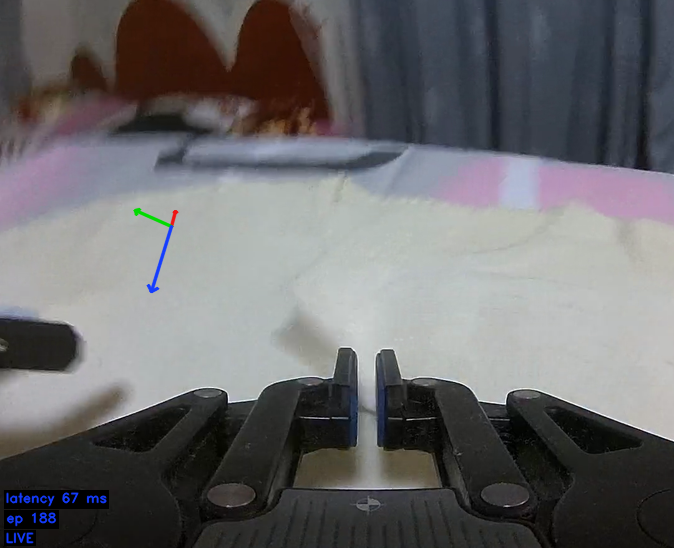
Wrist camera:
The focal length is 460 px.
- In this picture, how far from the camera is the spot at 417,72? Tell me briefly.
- Close to 1.03 m.
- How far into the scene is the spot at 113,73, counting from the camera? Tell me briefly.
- 1.56 m from the camera.
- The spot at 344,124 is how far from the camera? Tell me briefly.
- Close to 1.28 m.
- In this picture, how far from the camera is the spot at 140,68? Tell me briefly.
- 1.48 m, roughly.
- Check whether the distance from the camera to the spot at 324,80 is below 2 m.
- yes
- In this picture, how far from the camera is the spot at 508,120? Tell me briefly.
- It's about 1.01 m away.
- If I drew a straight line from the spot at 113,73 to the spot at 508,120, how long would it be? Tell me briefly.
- roughly 1.48 m
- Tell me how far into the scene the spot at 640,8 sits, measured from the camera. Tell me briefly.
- That's 0.73 m.
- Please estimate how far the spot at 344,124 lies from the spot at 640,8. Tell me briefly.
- About 0.86 m apart.
